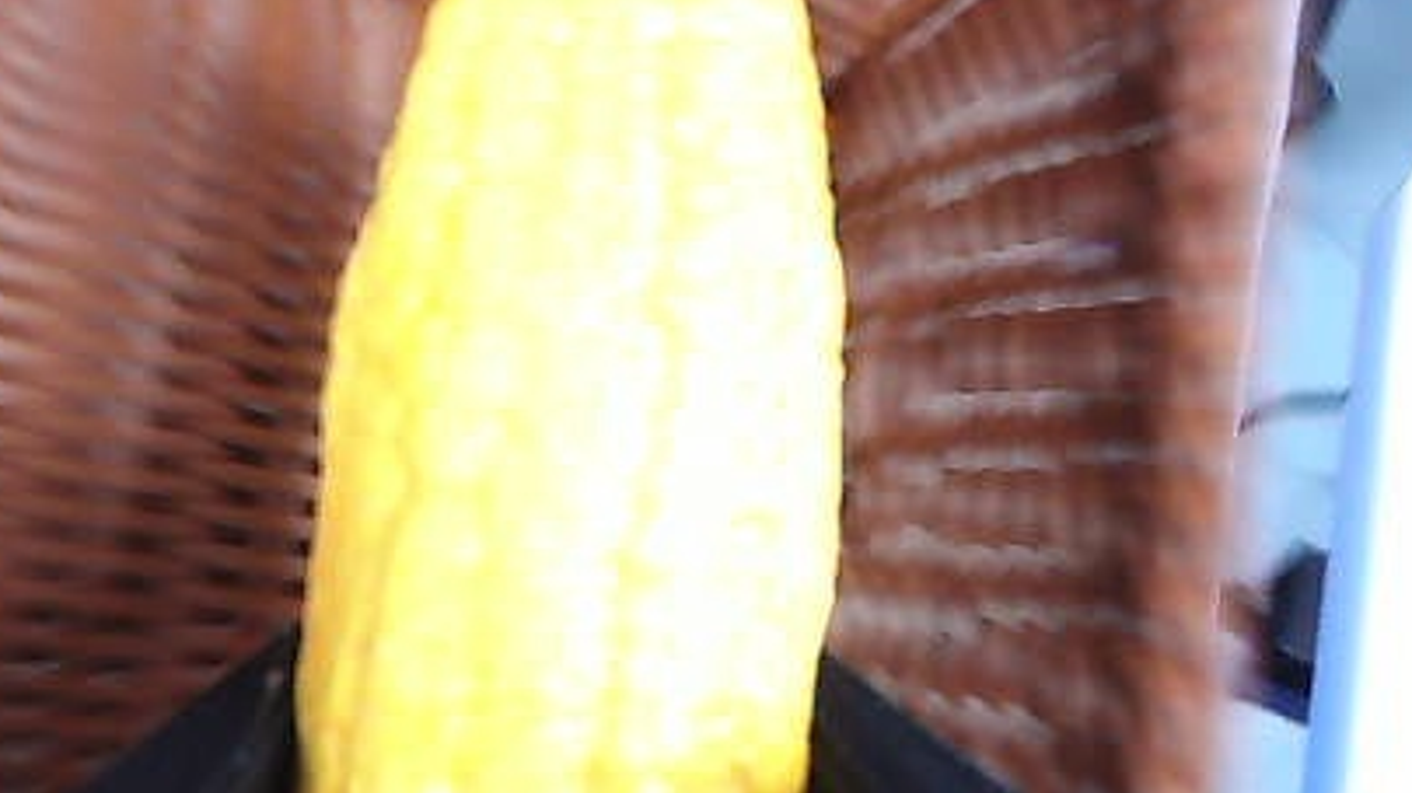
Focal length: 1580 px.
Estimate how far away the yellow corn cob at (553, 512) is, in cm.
10.8
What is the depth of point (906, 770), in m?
0.102
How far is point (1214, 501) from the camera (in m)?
0.179
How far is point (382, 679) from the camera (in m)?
0.101
